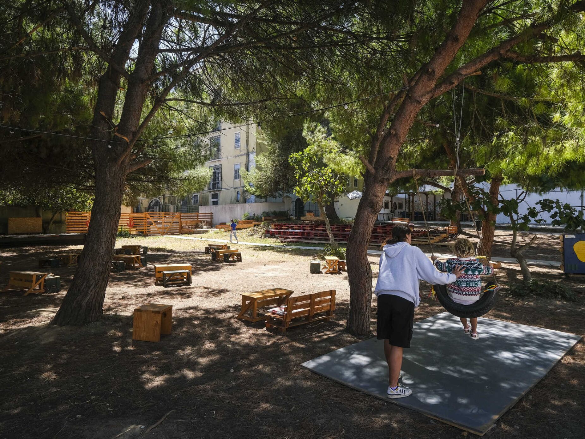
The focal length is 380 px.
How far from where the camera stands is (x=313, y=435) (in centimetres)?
311

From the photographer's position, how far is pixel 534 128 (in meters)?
6.70

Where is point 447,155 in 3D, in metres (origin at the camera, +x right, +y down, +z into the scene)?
(4.89, -2.02, 11.93)

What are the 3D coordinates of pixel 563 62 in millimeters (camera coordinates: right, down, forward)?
(4351, -2514, 6051)

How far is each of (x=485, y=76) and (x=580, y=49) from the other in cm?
353

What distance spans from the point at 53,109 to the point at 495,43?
9.12 metres

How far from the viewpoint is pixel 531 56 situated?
5.52 metres

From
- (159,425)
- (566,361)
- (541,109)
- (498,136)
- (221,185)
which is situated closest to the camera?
(159,425)

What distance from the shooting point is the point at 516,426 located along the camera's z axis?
3186mm

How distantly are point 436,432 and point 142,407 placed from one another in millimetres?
2631

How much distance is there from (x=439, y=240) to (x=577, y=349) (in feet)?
51.1

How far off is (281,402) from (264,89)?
20.1ft

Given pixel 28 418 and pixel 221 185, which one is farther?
pixel 221 185

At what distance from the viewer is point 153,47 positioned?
6.42m

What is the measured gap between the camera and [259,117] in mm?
8250

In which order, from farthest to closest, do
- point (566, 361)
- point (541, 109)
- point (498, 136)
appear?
point (498, 136)
point (541, 109)
point (566, 361)

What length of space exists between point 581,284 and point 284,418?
9.77 metres

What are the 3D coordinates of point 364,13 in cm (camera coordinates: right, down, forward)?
(116, -328, 602)

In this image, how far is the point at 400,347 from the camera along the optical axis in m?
3.48

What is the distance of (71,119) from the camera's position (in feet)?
34.6

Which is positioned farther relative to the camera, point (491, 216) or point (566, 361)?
point (491, 216)

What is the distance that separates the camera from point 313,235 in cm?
2217

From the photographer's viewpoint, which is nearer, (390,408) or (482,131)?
(390,408)
